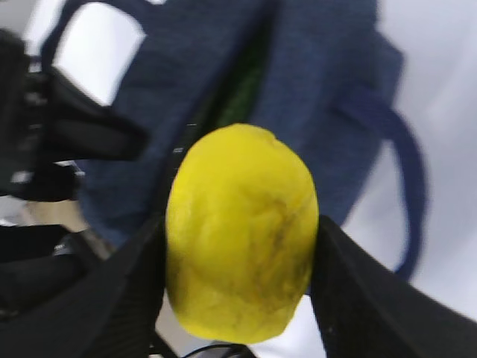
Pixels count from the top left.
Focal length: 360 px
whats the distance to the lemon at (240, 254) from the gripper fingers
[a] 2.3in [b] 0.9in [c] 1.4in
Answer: [b]
